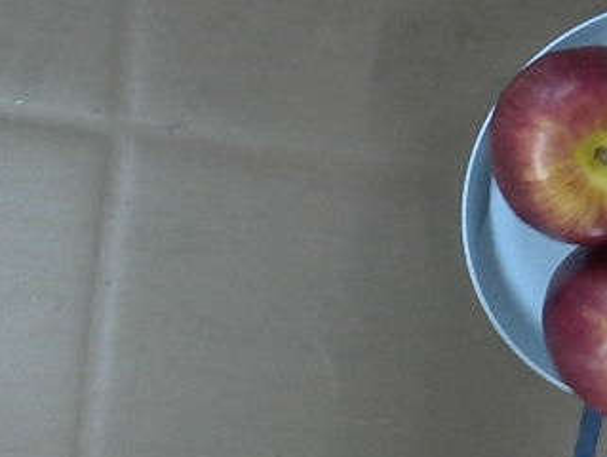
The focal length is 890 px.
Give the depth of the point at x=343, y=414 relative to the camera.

42.2 centimeters.

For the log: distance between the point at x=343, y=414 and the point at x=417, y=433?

3.6 centimeters.

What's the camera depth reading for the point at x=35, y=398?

43.3 centimeters.

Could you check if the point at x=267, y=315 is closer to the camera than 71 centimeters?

Yes.

